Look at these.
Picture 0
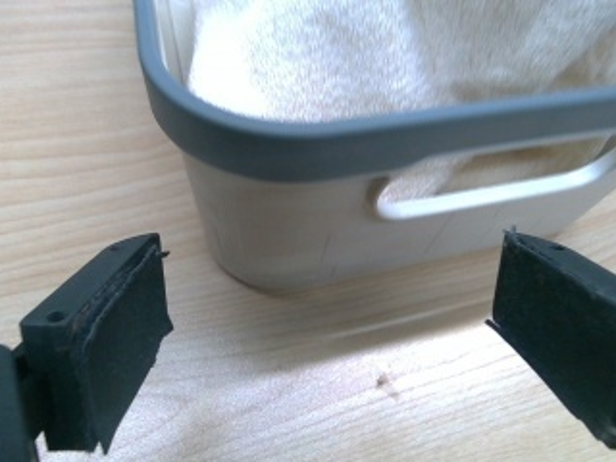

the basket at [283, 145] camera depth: 9.0 cm
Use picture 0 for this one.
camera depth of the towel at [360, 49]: 12.5 cm
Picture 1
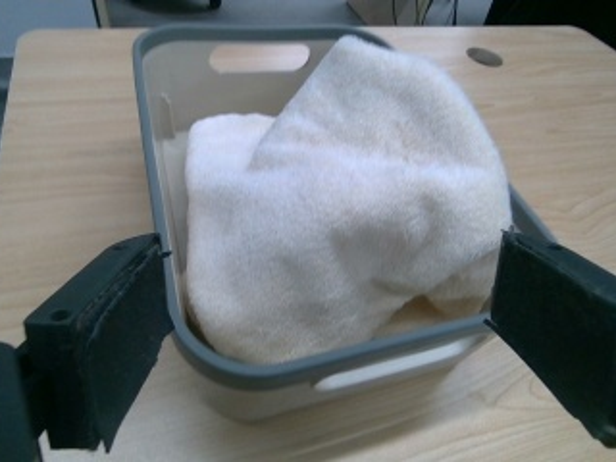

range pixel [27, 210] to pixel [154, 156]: 14.4 cm
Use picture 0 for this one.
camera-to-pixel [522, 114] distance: 10.4 cm
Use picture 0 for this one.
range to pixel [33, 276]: 16.0 cm
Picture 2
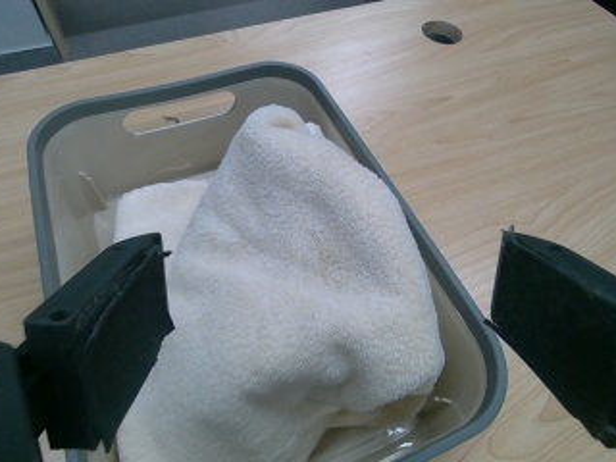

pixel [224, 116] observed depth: 32.5 cm
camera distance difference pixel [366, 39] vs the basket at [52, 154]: 22.8 cm
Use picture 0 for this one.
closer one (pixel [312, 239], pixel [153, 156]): Pixel [312, 239]
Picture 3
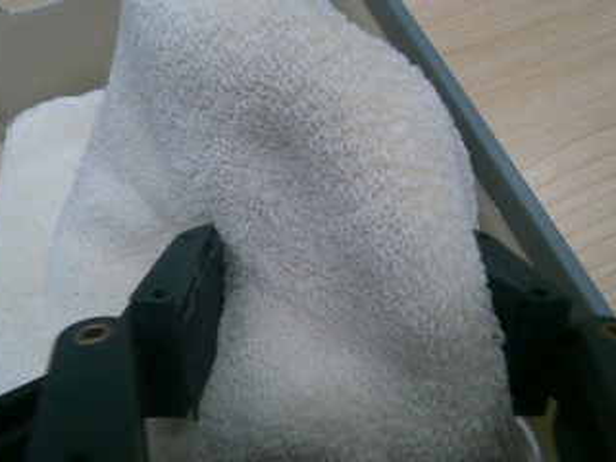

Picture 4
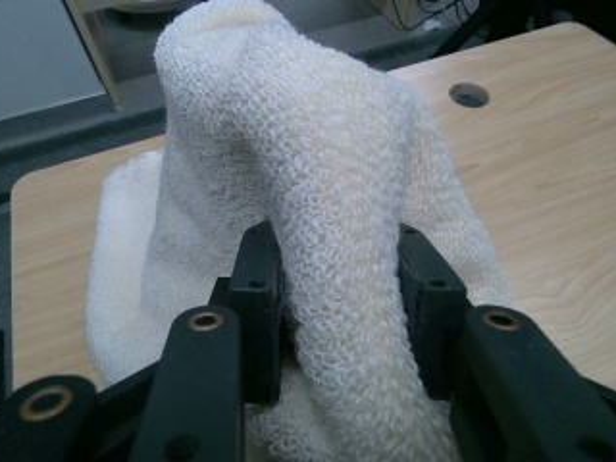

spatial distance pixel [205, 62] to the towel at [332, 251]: 5.3 cm
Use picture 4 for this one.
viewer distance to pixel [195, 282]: 13.1 cm
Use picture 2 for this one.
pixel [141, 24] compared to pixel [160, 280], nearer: Pixel [160, 280]
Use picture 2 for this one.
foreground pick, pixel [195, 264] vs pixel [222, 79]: Pixel [195, 264]
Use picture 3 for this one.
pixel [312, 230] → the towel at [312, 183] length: 0.9 cm
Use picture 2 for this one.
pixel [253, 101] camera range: 32.0 cm
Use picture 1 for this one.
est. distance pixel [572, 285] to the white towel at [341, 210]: 11.4 cm
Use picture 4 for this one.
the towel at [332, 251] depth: 8.4 cm
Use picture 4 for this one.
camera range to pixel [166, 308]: 13.9 cm
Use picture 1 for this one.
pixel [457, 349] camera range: 21.7 cm
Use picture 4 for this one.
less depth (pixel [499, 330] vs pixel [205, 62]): Pixel [499, 330]
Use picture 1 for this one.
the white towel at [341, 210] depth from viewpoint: 18.4 cm
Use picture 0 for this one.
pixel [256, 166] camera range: 9.4 cm
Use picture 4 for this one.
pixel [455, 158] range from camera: 47.1 cm
